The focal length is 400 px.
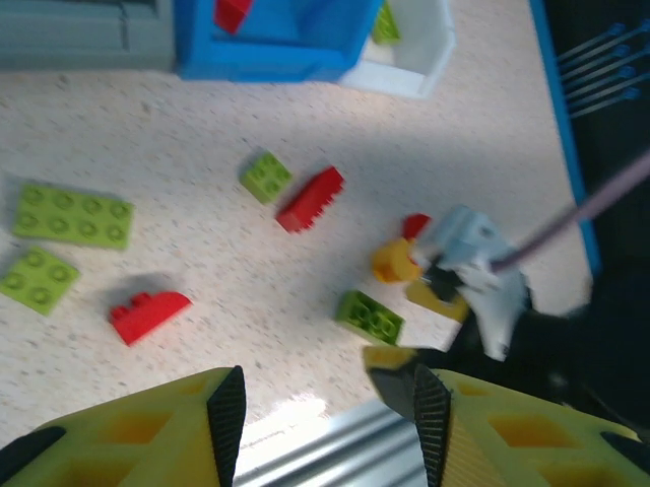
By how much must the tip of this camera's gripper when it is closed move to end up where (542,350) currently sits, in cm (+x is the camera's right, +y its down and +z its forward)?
(12.0, 2.6, 12.4)

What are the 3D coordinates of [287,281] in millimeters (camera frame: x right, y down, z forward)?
(-33, 34, 349)

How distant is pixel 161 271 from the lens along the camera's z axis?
0.293 meters

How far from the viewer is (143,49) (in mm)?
261

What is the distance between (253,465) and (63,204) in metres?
0.236

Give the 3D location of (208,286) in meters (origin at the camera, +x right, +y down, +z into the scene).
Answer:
(-0.091, 0.034, 0.310)

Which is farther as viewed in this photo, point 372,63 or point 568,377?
point 372,63

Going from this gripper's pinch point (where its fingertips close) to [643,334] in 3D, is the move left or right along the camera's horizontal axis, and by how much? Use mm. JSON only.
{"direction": "right", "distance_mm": 113}

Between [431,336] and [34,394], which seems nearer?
[34,394]

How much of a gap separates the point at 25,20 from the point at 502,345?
1.074ft

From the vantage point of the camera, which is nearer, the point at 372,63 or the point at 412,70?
the point at 372,63

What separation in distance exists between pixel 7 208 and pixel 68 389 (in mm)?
122

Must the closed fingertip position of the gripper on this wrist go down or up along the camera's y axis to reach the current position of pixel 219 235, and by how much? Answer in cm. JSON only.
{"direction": "up", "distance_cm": 4.0}

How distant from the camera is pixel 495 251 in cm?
20.4

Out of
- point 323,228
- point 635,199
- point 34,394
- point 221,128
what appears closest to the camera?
point 34,394

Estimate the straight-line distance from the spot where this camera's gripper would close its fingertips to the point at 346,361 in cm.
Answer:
28.7

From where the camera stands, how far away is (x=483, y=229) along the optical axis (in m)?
0.226

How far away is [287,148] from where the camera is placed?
36.9 cm

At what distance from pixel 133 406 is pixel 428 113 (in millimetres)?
487

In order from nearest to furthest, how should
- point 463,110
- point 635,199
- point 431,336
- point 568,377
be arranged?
point 568,377, point 431,336, point 463,110, point 635,199

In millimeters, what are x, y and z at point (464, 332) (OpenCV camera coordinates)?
(85, 54, 239)

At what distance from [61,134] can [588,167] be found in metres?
0.784

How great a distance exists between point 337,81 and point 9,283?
0.306m

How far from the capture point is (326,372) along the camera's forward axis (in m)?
0.356

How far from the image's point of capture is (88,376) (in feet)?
0.848

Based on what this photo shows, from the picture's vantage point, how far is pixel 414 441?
0.401m

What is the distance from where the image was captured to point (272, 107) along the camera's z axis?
36.7 centimetres
